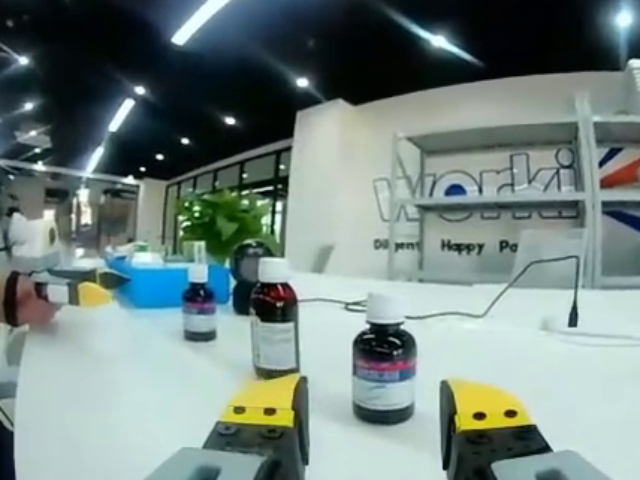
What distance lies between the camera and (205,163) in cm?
601.9

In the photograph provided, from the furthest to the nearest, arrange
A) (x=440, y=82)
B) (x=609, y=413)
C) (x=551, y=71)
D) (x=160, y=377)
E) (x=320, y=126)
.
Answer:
(x=320, y=126), (x=440, y=82), (x=551, y=71), (x=160, y=377), (x=609, y=413)

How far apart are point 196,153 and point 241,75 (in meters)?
2.697

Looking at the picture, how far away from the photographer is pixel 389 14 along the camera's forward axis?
88.28 inches

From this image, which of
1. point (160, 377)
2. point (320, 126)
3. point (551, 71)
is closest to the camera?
point (160, 377)

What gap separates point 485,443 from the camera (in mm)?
59

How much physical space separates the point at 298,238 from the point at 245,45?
2213mm

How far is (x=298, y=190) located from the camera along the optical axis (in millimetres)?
3561

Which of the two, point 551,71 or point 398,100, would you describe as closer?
point 551,71

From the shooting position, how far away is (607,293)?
615 mm

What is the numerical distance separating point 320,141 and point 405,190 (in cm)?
114.7

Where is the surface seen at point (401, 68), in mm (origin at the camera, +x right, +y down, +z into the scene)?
(806, -1863, 2969)

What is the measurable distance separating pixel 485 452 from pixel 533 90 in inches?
124.27

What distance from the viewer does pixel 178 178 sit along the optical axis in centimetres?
690.6

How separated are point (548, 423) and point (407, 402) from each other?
0.106 metres

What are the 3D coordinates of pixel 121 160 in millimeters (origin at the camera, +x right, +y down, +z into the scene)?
(-4510, -1652, 5885)

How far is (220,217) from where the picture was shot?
0.906 metres

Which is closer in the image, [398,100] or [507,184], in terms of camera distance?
[507,184]

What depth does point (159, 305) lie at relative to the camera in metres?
0.548

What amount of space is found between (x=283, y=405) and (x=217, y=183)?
6.115 meters

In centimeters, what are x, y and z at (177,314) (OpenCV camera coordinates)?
(-26.2, 13.2, 51.9)

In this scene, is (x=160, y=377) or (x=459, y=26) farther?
(x=459, y=26)

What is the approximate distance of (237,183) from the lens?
210.12 inches
